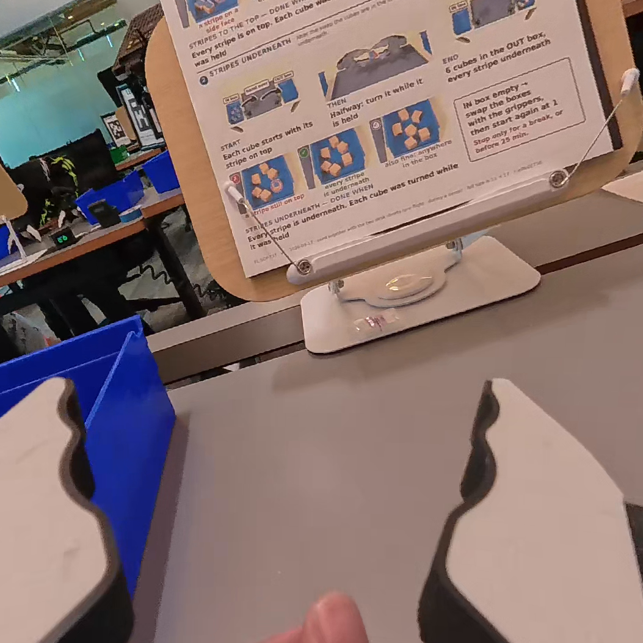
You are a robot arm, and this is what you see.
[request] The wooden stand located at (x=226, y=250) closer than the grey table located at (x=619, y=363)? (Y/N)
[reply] N.
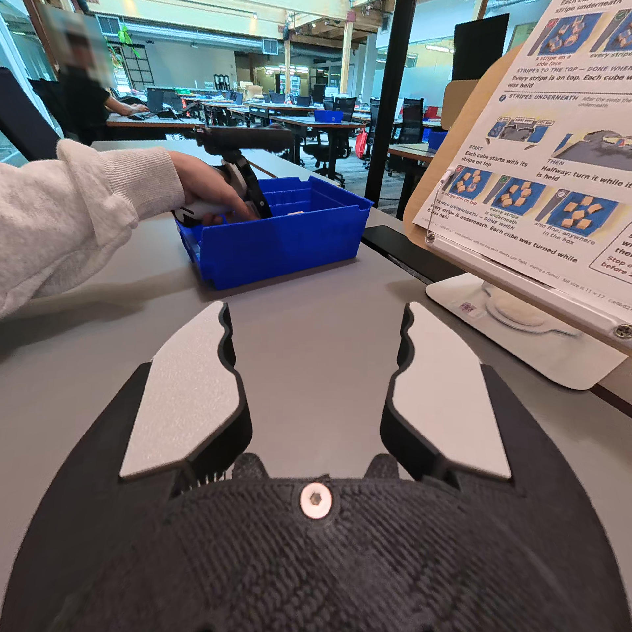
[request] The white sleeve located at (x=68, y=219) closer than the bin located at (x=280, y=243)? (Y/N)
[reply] Y.
